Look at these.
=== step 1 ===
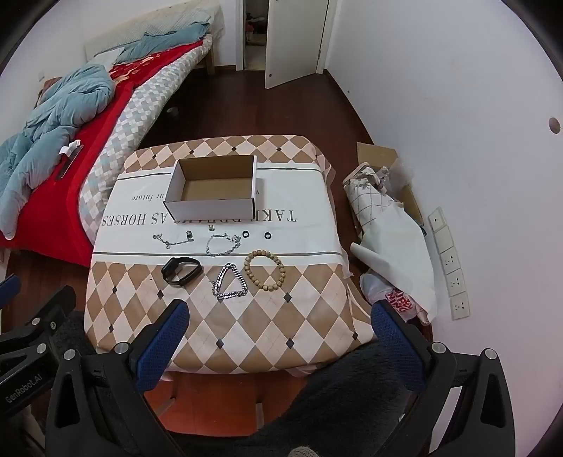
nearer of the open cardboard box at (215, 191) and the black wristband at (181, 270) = black wristband
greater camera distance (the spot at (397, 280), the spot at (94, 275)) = spot at (397, 280)
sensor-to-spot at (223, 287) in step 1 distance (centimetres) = 38.3
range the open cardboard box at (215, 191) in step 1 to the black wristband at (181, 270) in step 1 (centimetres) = 19.6
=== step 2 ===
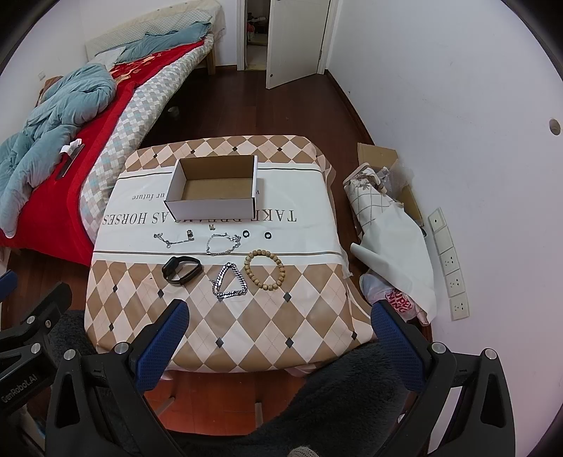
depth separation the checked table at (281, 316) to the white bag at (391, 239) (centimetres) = 37.6
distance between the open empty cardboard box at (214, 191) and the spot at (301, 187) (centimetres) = 20.2
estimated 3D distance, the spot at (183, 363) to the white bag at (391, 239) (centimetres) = 76.5
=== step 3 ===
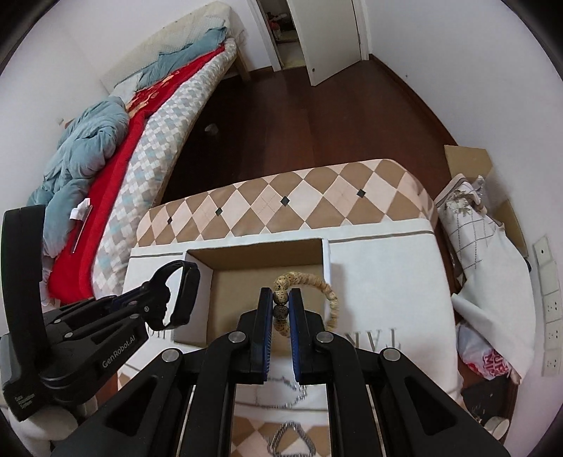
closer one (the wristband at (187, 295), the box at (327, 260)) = wristband
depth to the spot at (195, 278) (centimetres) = 17.1
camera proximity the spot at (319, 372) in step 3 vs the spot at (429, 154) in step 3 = spot at (319, 372) in step 3
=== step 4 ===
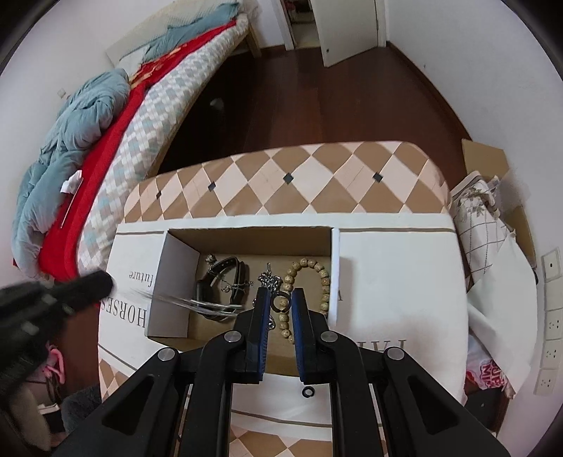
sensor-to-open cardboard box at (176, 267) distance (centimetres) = 23.2
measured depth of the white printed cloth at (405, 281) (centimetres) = 20.6
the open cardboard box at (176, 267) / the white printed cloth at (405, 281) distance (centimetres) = 25.9
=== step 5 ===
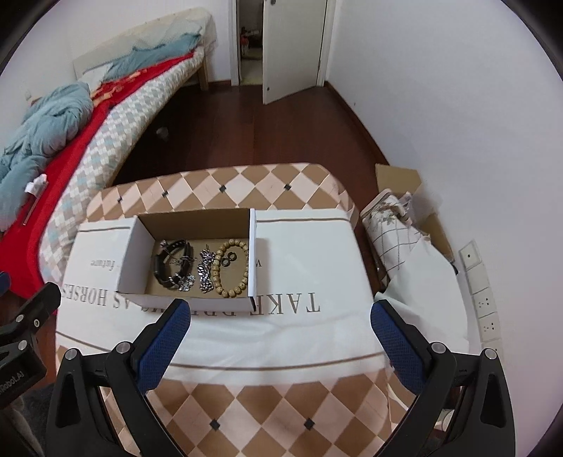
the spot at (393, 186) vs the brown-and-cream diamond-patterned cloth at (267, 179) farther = spot at (393, 186)
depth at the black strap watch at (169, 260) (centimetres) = 31.1
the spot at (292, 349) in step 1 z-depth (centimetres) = 34.3
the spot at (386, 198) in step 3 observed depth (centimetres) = 30.1
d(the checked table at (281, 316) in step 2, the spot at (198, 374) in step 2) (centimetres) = 56.4
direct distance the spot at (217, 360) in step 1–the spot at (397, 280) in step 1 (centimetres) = 63.3
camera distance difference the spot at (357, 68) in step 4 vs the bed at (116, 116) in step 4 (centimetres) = 59.4
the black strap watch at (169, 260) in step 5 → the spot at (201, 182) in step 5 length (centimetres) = 17.3
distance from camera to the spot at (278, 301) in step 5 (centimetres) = 29.0
